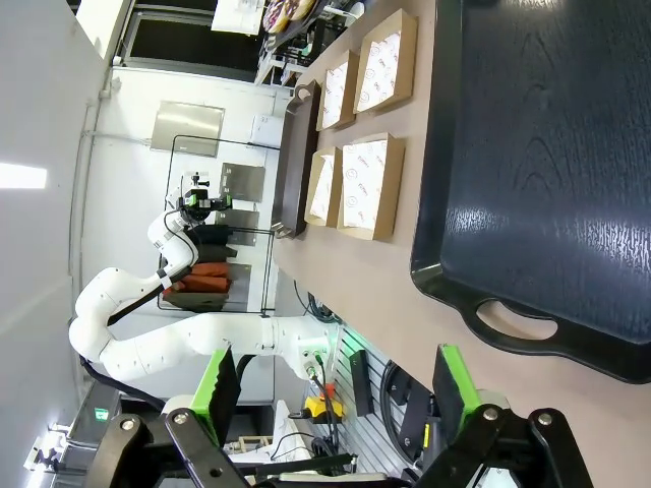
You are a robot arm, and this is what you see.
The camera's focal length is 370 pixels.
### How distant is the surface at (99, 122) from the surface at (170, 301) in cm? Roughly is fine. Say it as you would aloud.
Two hundred seventeen centimetres

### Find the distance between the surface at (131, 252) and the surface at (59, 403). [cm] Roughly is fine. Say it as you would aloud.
One hundred eighty-four centimetres

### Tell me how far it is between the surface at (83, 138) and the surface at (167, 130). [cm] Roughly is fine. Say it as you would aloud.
Ninety-four centimetres

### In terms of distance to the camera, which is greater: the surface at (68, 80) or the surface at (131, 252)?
The surface at (131, 252)

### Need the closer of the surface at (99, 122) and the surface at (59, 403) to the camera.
The surface at (59, 403)

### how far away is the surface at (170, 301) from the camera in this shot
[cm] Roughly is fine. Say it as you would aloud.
Three hundred eighty-six centimetres

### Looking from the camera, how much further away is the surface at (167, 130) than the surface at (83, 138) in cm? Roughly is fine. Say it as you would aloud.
Fifty-six centimetres

